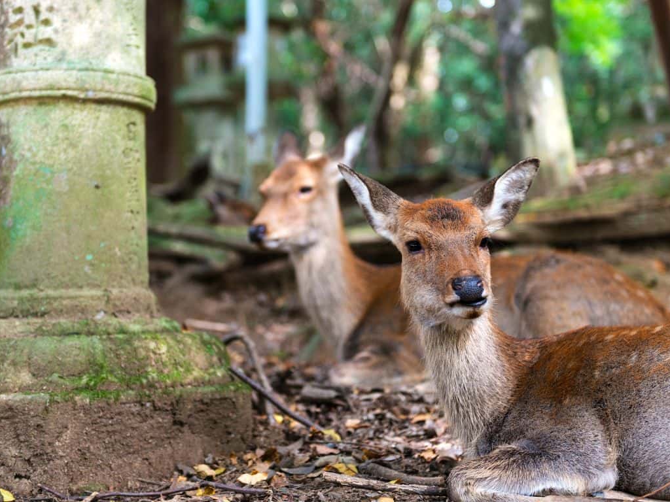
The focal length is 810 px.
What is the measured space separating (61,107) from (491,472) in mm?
2779

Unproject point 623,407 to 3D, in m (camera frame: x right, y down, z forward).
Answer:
(1.24, 0.67, 3.50)

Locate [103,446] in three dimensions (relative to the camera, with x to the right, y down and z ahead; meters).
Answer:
(-1.09, 0.91, 3.79)

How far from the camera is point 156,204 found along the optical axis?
34.2 feet

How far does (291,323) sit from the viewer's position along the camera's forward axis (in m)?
9.07

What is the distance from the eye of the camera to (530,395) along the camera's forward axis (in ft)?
12.5

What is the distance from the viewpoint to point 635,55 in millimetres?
21600

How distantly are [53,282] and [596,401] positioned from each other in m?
2.69

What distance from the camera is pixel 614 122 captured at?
17.8 metres

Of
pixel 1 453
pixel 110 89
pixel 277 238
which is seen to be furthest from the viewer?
pixel 277 238

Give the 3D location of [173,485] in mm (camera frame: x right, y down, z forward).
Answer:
(-765, 1112, 3844)

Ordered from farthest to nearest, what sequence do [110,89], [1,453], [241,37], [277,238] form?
[241,37], [277,238], [110,89], [1,453]

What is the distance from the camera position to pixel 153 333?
4232mm

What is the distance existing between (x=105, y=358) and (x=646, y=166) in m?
7.00

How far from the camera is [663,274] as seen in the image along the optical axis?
7.41 meters

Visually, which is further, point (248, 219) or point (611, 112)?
point (611, 112)

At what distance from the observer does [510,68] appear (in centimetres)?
875

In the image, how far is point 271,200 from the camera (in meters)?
7.17

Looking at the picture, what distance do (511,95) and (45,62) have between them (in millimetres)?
5787

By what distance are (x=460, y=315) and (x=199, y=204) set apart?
7502mm

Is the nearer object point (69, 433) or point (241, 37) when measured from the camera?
point (69, 433)

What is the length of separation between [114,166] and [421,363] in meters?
3.11

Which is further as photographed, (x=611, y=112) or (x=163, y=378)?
(x=611, y=112)
